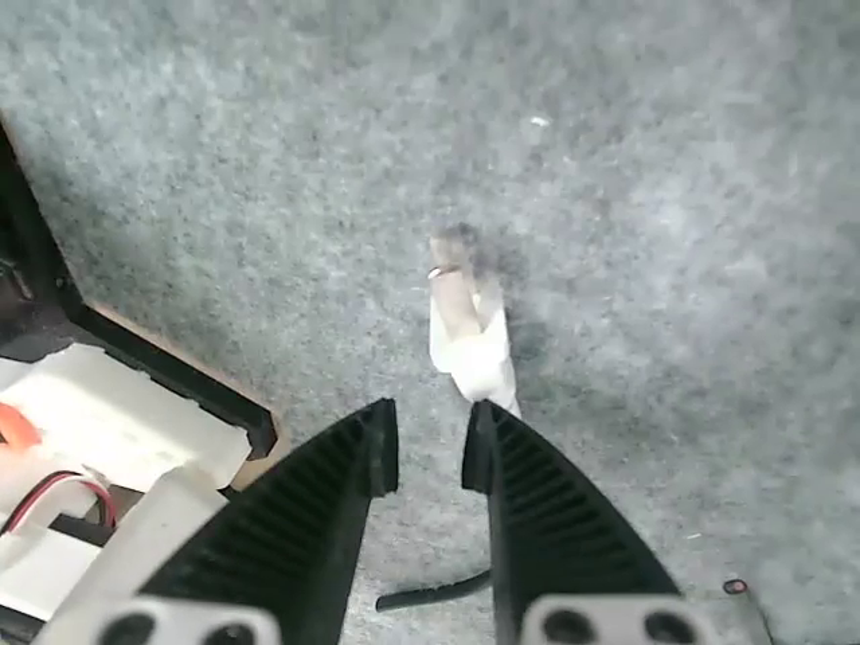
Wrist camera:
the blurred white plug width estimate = 0.7in
